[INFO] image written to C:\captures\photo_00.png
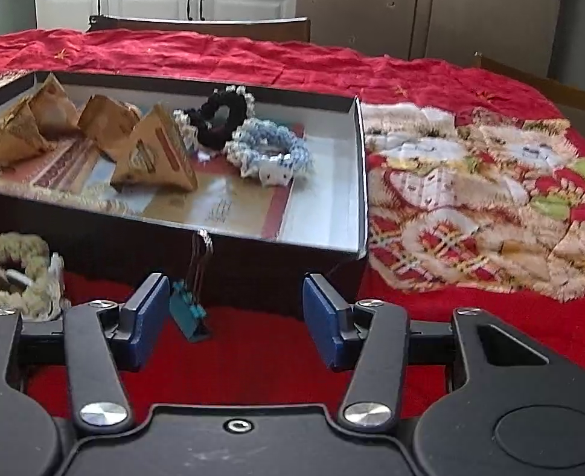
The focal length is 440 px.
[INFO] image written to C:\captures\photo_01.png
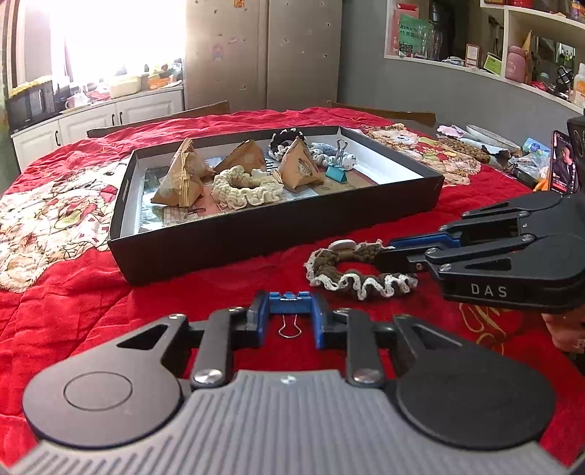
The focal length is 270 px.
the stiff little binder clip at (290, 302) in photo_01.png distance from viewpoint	13.1 cm
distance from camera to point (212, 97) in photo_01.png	128.5 cm
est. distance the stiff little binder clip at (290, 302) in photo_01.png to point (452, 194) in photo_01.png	29.5 cm
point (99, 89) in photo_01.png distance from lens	141.7 cm
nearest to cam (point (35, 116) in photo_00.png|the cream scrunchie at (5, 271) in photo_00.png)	the cream scrunchie at (5, 271) in photo_00.png
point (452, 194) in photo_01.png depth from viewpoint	31.3 cm
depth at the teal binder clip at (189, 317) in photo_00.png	19.5 cm
